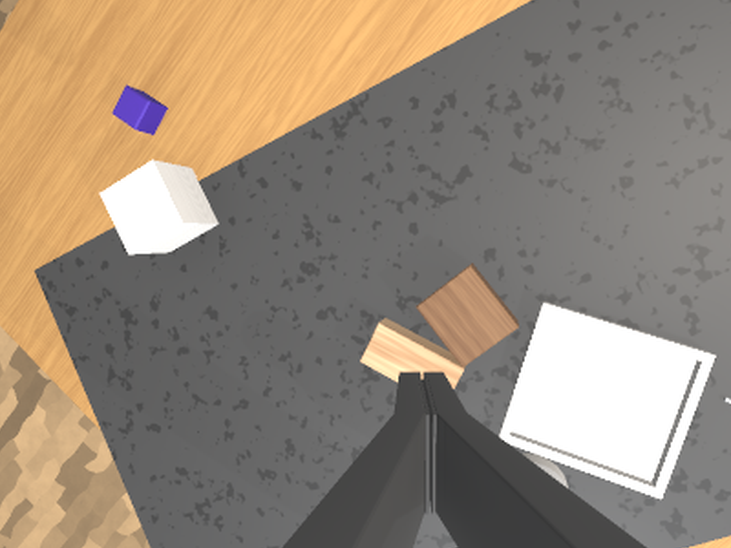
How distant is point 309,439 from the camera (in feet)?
1.32

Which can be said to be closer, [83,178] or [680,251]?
[680,251]

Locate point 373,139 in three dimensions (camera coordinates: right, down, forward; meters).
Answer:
(0.006, -0.092, 0.375)

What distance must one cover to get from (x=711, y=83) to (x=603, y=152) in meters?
0.07

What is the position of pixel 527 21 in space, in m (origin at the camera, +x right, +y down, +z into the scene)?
(0.102, -0.160, 0.345)

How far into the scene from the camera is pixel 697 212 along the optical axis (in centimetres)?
32.8

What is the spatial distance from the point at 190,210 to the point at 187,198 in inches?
0.42

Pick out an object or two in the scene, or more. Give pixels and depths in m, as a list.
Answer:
- block (468,315): 0.339 m
- cube (139,110): 0.391 m
- tray (605,399): 0.346 m

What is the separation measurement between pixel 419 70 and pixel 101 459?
55.81 inches

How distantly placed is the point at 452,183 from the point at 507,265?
6.5 centimetres

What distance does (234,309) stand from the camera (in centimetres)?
41.0

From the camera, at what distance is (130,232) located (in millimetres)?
373

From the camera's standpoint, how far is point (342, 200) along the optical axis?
38.3cm

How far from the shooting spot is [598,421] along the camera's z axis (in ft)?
1.14

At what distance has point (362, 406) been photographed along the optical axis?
390 millimetres

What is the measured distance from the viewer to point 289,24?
0.38m
